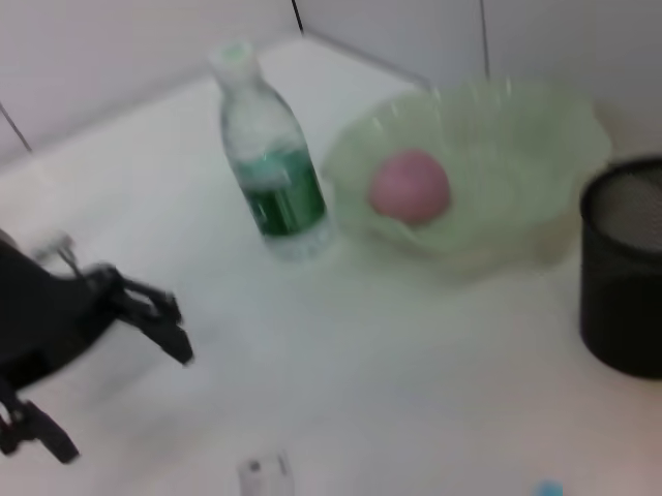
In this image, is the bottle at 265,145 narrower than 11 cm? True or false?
true

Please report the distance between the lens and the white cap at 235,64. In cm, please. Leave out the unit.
40.7

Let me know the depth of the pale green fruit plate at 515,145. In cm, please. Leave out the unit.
54.3

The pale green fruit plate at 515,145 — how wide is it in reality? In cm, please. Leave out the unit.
20.1

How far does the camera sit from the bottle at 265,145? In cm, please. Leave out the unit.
43.9

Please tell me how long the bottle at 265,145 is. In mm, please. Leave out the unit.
171

